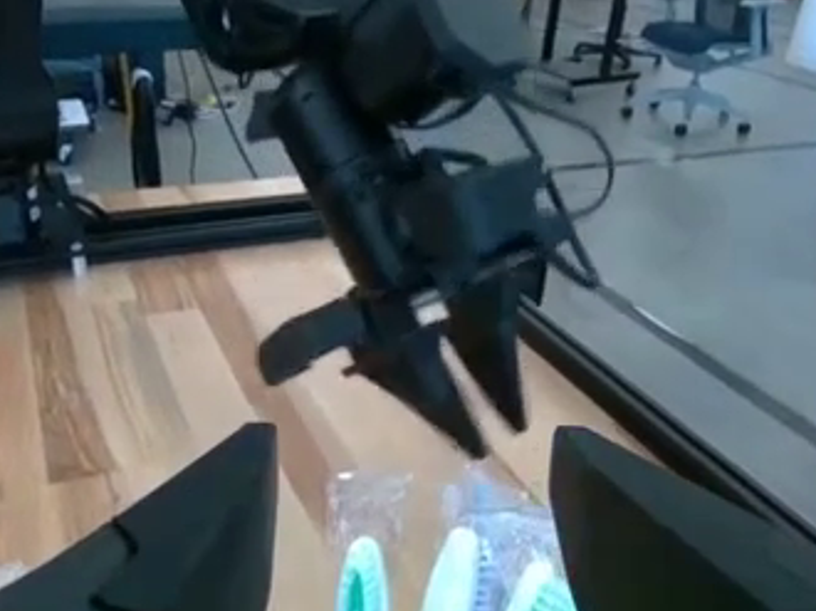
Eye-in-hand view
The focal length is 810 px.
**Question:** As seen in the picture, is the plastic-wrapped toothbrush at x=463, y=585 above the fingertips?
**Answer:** No

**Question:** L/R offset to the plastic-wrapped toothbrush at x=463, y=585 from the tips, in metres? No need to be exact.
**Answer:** Right: 0.02 metres

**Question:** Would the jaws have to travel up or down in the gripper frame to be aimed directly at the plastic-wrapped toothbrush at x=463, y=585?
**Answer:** Down

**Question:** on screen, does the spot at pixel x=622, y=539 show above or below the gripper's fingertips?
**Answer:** Below

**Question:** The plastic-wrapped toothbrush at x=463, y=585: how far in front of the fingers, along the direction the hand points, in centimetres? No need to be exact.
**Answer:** About 7 centimetres

